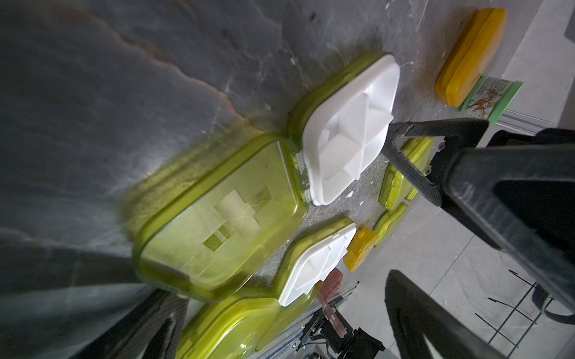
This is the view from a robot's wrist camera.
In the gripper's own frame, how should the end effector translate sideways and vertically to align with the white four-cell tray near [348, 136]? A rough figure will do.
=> 3 cm to the right, then 6 cm up.
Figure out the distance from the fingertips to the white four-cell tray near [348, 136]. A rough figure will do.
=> 8 cm.
